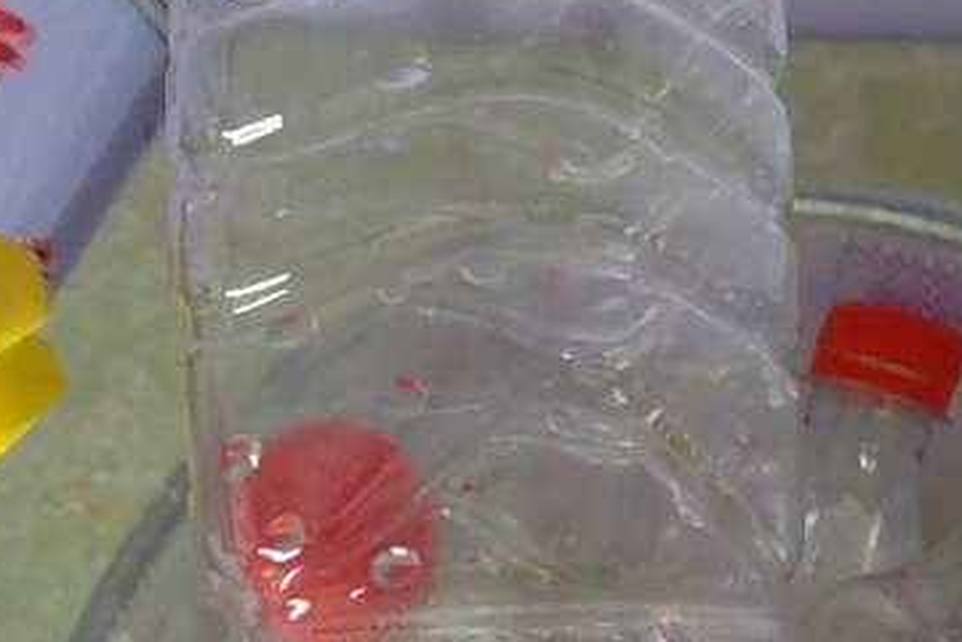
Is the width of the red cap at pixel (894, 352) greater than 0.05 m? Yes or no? no
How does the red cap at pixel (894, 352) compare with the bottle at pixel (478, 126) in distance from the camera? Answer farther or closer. farther
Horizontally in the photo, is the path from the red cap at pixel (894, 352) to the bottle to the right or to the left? left
